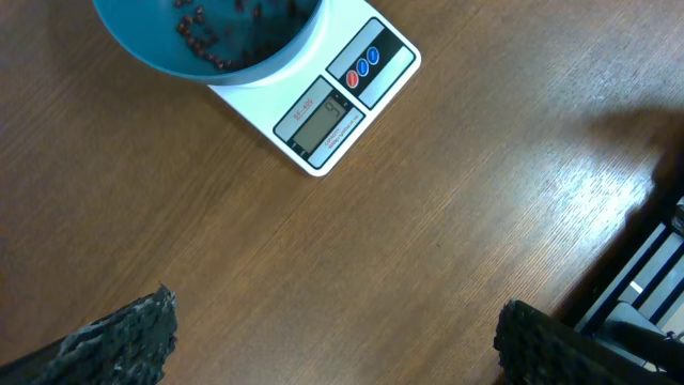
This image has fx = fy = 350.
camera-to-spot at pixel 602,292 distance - 31.2 cm.
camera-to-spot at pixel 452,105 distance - 33.6 cm.
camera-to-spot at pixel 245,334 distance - 32.4 cm.
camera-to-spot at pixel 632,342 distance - 28.8 cm.
